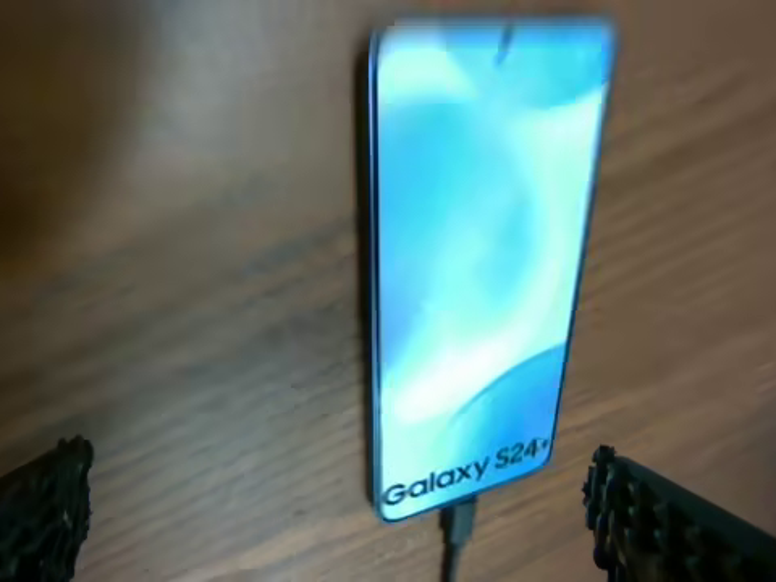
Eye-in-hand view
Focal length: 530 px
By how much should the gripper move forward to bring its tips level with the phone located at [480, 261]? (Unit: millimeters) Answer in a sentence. The approach-axis offset between the TCP and the phone located at [480, 261] is 69 mm.
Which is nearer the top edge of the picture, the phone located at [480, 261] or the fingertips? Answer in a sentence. The phone located at [480, 261] is closer to the top edge than the fingertips.
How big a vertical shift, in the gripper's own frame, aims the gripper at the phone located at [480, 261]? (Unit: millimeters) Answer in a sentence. The vertical component of the phone located at [480, 261]'s offset from the gripper axis, in the wrist image, is 14 mm up.
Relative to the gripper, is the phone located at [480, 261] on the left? No
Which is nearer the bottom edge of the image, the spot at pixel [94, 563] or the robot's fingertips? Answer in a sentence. The spot at pixel [94, 563] is nearer the bottom of the image than the robot's fingertips.
